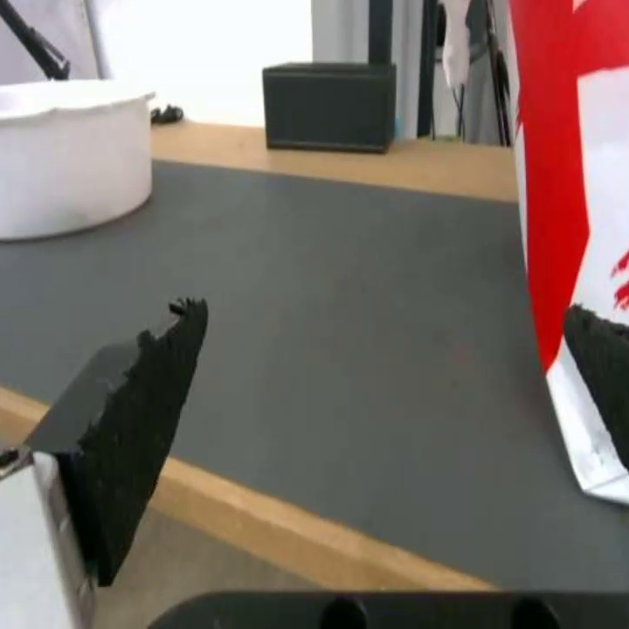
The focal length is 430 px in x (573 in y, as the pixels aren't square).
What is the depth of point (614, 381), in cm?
10.2
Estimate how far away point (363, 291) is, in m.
0.373
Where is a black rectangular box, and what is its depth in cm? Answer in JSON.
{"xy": [322, 106], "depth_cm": 68.4}
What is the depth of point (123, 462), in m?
0.088
